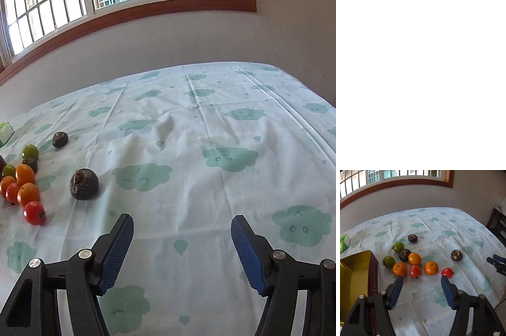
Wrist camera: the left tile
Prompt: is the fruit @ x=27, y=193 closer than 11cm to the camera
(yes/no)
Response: No

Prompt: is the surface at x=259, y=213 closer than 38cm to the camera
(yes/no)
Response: Yes

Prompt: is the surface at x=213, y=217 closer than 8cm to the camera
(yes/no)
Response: No

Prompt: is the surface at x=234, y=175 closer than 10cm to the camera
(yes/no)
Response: No

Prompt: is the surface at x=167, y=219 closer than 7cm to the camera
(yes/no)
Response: No

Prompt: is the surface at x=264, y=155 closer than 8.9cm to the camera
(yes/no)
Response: No

